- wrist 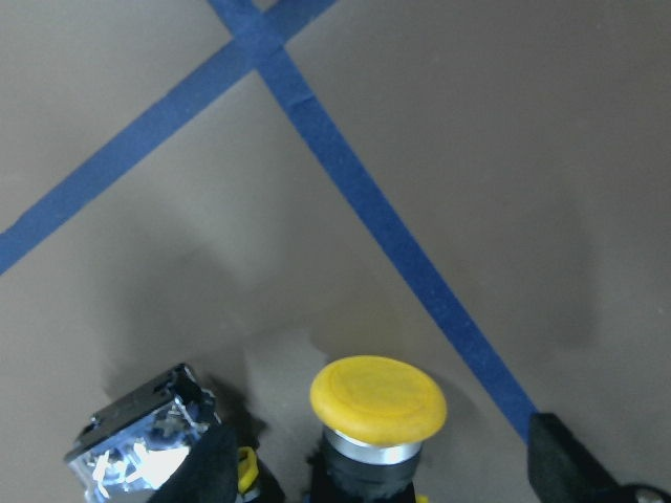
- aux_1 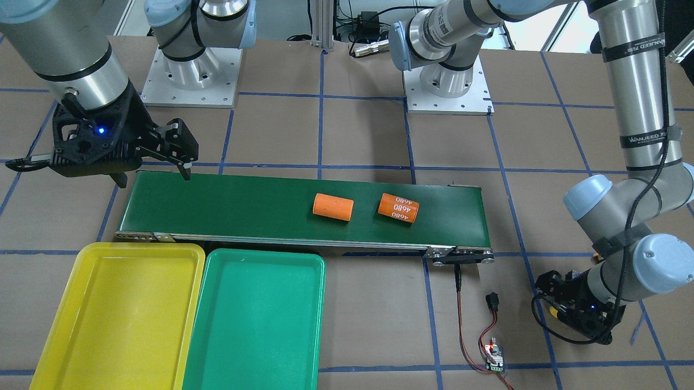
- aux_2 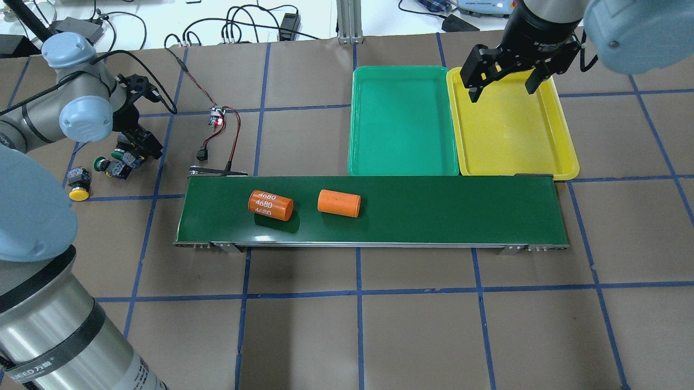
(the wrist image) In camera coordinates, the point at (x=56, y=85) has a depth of 146 mm.
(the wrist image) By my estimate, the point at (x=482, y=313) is 156 mm from the camera.
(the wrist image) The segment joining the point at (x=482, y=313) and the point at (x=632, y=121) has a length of 71 mm.
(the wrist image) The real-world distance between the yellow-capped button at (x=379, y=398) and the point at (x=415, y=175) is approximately 66 mm.
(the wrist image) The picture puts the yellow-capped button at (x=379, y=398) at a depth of 136 mm.
